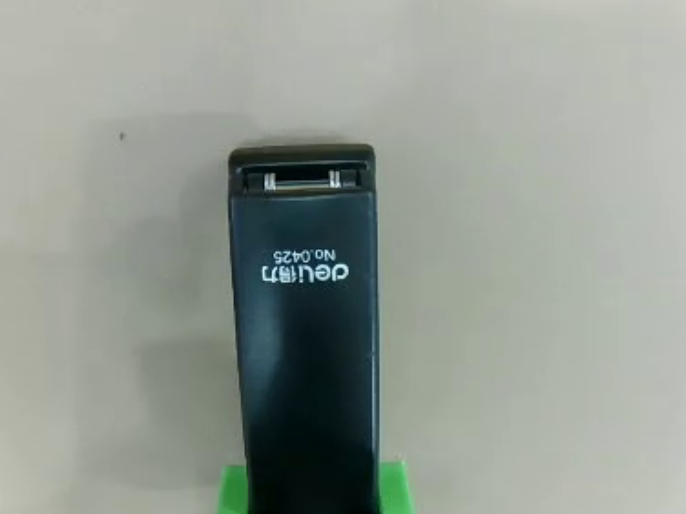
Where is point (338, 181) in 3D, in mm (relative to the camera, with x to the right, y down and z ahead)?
(-1, -14, 118)

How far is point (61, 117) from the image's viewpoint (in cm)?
14.4

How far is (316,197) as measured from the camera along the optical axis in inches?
4.47

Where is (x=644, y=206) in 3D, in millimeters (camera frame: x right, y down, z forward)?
(83, -15, 170)

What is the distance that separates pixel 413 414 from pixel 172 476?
0.07 m

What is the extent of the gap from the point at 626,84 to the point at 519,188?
0.04 m

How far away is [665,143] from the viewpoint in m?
0.16

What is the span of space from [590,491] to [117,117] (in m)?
0.19

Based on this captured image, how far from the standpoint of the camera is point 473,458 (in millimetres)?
197

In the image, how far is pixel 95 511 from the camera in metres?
0.19

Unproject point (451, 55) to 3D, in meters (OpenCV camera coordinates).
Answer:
(0.025, -0.047, 0.149)

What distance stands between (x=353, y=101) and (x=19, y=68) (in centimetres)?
7.9

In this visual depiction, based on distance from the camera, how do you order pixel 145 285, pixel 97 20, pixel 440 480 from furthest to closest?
pixel 440 480 → pixel 145 285 → pixel 97 20

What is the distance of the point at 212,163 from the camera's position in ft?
0.50

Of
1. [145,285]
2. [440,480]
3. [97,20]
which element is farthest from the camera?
[440,480]

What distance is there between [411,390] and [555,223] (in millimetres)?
62

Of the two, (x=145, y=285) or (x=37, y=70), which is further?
(x=145, y=285)

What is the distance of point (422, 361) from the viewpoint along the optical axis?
18.1 centimetres

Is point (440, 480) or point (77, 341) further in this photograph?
point (440, 480)

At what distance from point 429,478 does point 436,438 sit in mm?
16

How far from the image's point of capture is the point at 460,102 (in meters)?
0.15

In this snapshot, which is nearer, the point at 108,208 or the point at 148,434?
the point at 108,208

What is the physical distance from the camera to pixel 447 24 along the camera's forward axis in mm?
146
